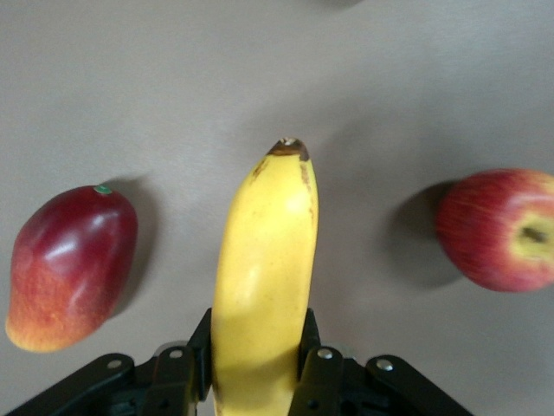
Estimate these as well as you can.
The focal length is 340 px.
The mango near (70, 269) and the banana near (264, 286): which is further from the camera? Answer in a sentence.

Seen from the camera, of the mango near (70, 269) and the banana near (264, 286) the further one is the mango.

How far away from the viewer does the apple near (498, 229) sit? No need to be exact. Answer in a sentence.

The distance from the camera to the apple near (498, 229) is 18 centimetres.

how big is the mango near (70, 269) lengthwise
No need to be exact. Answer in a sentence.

The maximum extent of the mango near (70, 269) is roughly 11 centimetres.

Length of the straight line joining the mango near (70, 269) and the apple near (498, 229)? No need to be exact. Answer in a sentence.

As the crow flies, the mango near (70, 269) to the apple near (498, 229) is 24 centimetres.

